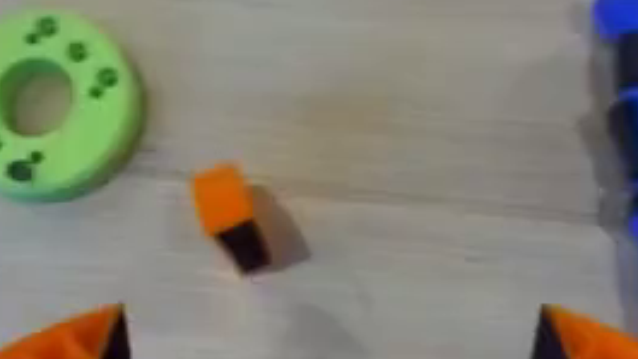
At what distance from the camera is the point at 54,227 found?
410 mm

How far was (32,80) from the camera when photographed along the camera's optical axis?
422mm

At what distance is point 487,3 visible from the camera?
0.431 metres

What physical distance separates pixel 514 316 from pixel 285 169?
0.408ft

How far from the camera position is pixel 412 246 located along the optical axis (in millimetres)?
401

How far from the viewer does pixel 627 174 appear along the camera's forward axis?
1.325ft

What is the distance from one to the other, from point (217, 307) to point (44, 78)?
13.7cm

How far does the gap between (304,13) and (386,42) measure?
0.042 meters

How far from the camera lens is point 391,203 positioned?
40.7cm

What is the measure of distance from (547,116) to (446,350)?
0.392ft

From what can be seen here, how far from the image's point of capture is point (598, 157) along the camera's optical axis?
1.342ft

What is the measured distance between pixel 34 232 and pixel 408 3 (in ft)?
0.679

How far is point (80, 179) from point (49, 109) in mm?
45

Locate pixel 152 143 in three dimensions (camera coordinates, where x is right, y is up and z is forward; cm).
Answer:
(-7.8, 1.7, 41.9)

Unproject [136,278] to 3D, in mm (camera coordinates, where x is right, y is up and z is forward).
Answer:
(-84, -46, 402)

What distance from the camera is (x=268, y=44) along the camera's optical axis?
429mm

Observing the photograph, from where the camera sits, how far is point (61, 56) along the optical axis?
40.9 centimetres

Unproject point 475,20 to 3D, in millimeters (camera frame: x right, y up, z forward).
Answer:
(75, 75, 429)
